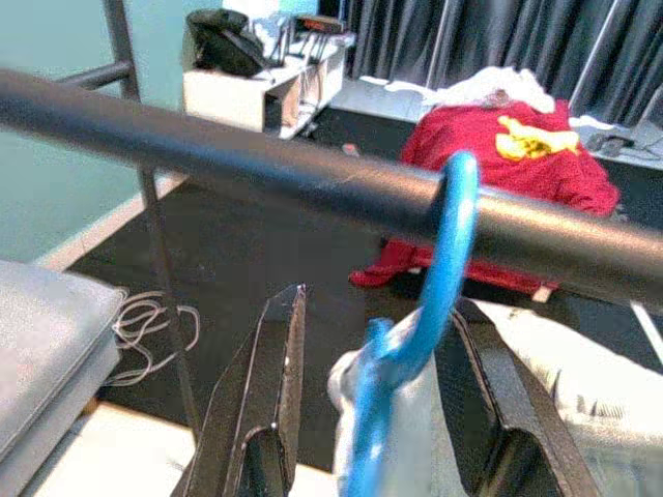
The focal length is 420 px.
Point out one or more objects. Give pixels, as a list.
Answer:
- dark rail (259, 162)
- blue hanger (441, 280)

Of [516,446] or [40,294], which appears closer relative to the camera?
[516,446]

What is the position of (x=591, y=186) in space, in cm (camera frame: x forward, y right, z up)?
(115.1, 73.1, 15.1)

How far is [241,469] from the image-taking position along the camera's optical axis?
0.061m

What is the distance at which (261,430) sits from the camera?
0.066 m

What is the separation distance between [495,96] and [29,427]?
5.325 ft

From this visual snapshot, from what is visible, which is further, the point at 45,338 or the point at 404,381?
the point at 45,338

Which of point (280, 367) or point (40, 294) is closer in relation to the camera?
point (280, 367)

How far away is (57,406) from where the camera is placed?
756mm

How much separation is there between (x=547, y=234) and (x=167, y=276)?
21.93 inches

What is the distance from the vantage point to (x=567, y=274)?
0.089 m

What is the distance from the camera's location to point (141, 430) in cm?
96.7

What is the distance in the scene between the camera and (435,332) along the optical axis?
0.070 meters

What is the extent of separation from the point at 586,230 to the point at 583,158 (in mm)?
1416

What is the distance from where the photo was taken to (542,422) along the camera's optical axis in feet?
0.220

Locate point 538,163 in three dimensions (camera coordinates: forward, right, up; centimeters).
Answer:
(120.7, 61.1, 22.8)

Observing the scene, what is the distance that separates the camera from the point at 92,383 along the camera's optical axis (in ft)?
2.820

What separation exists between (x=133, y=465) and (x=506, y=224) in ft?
3.467
